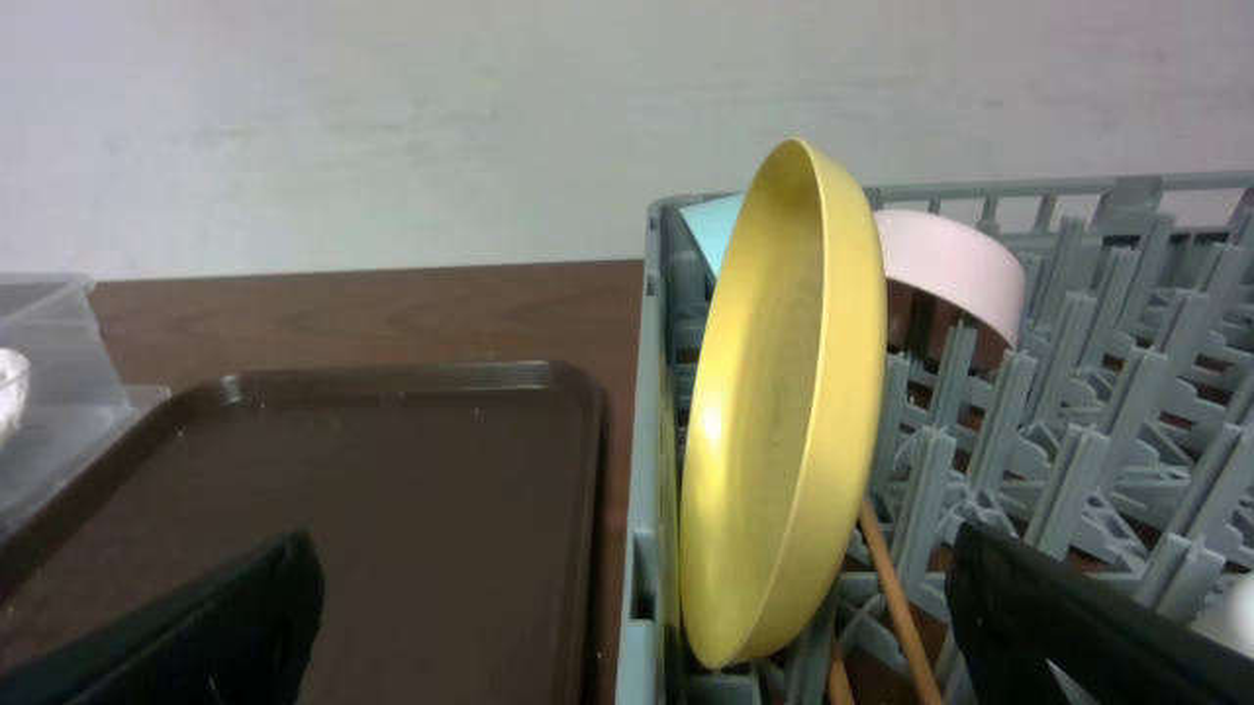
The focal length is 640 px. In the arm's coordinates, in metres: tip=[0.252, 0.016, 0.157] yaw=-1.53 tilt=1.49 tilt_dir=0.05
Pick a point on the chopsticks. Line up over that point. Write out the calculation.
Chopsticks: pixel (892, 586)
Spot straight below the gripper: below the image
Gap right in the image ≈ 0.097 m
Gap up in the image ≈ 0.112 m
Image right, in the arm's axes = (cos(yaw), sin(yaw)) = (cos(-1.53), sin(-1.53)) = (0.041, -0.999)
Image up, in the arm's axes = (-sin(yaw), cos(yaw)) = (0.999, 0.041)
Move = gap right * image right + gap up * image up = 0.097 * (0.041, -0.999) + 0.112 * (0.999, 0.041) = (0.116, -0.092) m
Goal = tip + move = (0.252, 0.016) + (0.116, -0.092) = (0.368, -0.076) m
Distance to move = sqrt(0.116^2 + (-0.092)^2) = 0.148 m
Already lined up (within 0.02 m)? 0.148 >= 0.02, so no
